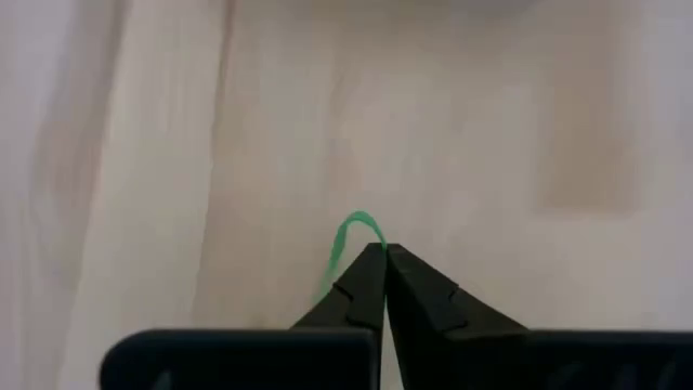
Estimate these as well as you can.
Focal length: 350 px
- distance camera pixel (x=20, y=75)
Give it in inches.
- 5.9in.
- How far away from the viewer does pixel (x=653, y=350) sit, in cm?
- I'd say 3.4cm.
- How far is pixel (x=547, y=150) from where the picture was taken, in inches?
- Estimated at 6.1in.
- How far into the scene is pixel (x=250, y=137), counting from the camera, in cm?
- Pixel (x=250, y=137) sits about 15.0cm away.
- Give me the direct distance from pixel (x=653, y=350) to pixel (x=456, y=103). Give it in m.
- About 0.136m.
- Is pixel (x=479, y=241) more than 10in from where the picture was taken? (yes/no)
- No
